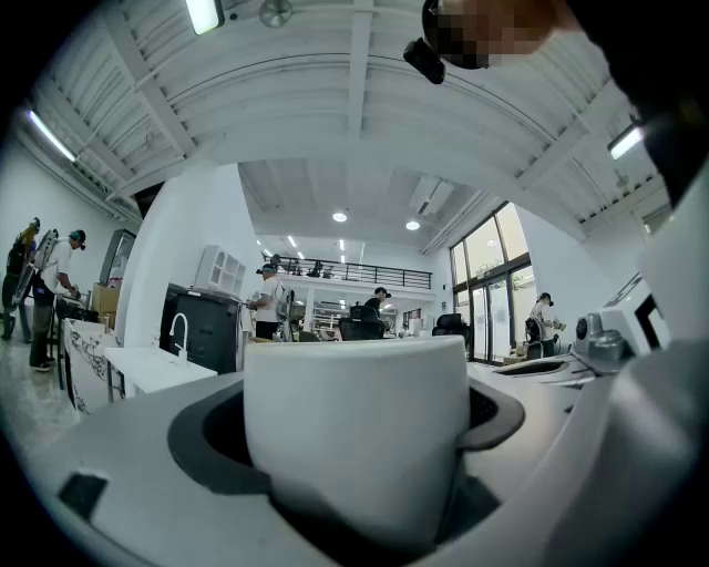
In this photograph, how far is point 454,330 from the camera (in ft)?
5.408

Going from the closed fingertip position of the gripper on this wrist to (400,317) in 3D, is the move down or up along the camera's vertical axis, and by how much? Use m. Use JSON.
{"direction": "down", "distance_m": 1.346}

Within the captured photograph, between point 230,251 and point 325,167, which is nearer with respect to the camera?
point 230,251

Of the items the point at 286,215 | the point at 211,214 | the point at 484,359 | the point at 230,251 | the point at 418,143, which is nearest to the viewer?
the point at 418,143

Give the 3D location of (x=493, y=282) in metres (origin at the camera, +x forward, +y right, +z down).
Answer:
(3.874, 3.801, -0.061)

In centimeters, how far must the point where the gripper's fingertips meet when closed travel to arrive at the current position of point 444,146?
170.1

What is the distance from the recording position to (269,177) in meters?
5.095

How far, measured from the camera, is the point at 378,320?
1569 mm

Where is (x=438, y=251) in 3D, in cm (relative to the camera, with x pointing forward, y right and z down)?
(636.5, 334.3, -136.0)

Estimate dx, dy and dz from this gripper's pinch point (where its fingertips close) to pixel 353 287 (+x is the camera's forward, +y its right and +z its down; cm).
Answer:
(647.0, -10.2, 3.7)

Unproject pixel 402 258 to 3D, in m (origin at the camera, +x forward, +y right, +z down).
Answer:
(6.808, 1.942, -1.115)

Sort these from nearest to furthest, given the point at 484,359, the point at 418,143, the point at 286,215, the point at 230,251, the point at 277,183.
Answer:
the point at 418,143
the point at 230,251
the point at 484,359
the point at 277,183
the point at 286,215

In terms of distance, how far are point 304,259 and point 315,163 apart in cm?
387.6

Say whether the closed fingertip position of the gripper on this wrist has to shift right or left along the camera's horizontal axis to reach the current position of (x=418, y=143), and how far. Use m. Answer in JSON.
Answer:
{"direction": "right", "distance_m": 0.501}

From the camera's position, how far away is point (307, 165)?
459.7 cm

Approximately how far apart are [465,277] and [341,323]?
5156 millimetres

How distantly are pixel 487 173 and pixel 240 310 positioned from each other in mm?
2819

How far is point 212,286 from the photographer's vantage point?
7.217 feet

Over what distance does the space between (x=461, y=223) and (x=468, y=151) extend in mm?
4575

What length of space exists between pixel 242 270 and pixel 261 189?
4578 mm

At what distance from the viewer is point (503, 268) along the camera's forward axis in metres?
3.442

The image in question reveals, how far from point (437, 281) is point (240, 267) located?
6.386 meters

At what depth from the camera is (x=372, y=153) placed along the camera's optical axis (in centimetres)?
122.3

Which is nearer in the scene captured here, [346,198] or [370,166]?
[370,166]

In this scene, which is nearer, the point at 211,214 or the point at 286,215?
the point at 211,214

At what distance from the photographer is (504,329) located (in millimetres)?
3270

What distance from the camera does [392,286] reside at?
643.5 centimetres
